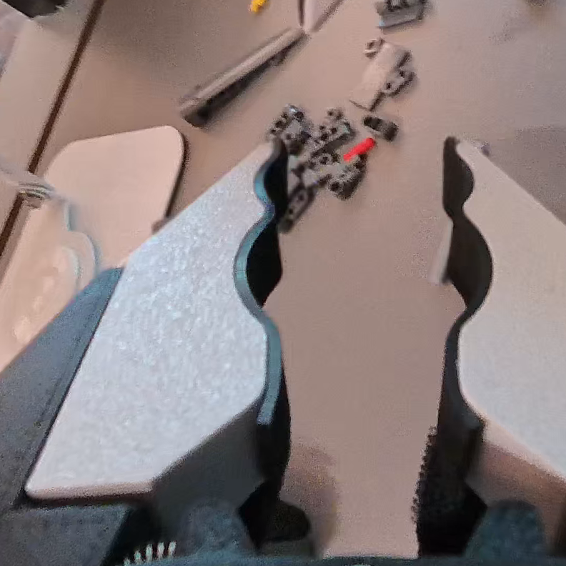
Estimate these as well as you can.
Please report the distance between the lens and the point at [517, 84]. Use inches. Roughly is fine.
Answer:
8
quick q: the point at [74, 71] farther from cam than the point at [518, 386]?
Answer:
yes
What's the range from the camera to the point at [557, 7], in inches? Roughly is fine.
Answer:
8
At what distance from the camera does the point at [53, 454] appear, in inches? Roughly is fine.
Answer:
3
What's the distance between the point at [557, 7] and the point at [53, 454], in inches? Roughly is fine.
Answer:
9
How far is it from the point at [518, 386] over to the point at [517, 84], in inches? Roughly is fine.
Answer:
7
